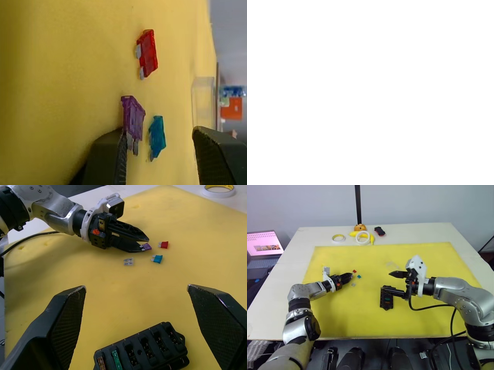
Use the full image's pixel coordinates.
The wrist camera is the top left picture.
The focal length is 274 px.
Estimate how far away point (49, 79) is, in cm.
6.7
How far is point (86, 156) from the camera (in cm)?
8.0
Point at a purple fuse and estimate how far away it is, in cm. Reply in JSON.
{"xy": [132, 118], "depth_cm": 10.5}
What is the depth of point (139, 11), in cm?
12.2
